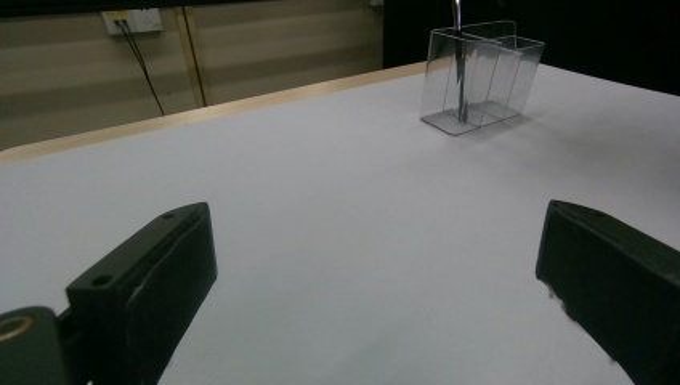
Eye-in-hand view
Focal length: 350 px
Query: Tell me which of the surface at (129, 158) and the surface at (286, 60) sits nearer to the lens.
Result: the surface at (129, 158)
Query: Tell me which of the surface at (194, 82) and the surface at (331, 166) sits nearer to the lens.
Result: the surface at (331, 166)
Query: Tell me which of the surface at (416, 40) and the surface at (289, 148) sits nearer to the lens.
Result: the surface at (289, 148)
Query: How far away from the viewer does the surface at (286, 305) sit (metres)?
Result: 0.204m
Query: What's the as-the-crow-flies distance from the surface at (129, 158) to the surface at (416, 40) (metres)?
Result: 1.191m
